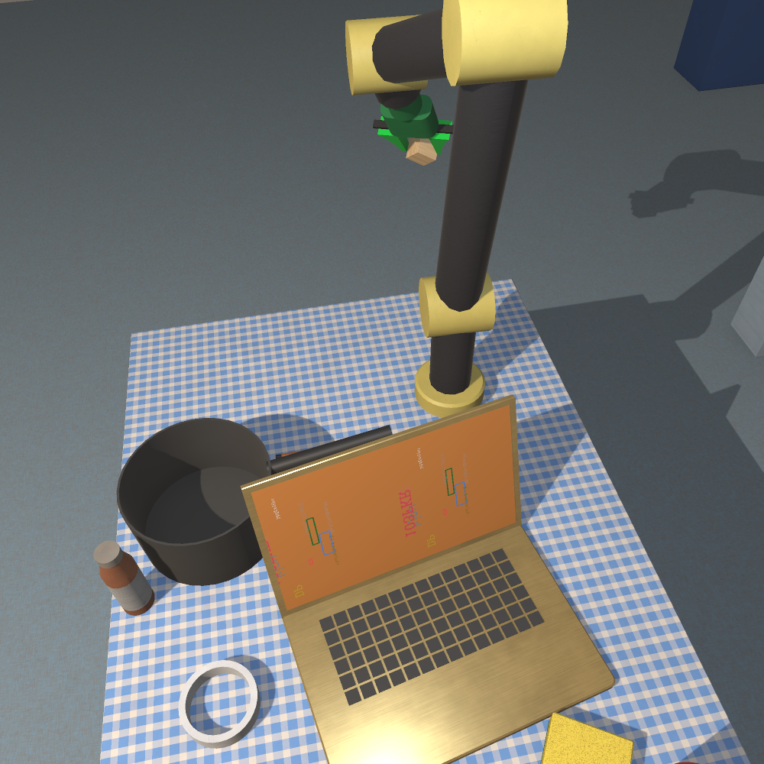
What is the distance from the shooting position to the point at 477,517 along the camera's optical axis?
3.039 feet

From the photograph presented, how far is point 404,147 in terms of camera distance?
1.106m

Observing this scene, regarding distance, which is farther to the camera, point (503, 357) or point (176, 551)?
point (503, 357)

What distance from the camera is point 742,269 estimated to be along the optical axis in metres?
2.358

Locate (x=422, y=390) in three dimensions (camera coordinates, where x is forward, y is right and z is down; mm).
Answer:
(1104, 64, 13)

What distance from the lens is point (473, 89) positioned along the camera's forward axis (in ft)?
2.165

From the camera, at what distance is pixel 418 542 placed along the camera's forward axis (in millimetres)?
908

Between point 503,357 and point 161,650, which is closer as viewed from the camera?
point 161,650

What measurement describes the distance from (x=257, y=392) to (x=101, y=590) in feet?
2.655

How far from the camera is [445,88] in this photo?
3292 millimetres

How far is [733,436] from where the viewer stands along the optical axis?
6.197 ft

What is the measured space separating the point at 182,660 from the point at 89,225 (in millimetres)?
2160

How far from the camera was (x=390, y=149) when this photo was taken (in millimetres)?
2930

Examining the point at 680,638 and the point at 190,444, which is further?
the point at 190,444

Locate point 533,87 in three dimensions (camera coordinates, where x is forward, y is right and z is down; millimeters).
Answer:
(3278, 720, -1398)

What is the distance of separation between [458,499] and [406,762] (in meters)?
0.309

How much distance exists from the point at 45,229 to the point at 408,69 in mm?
2254
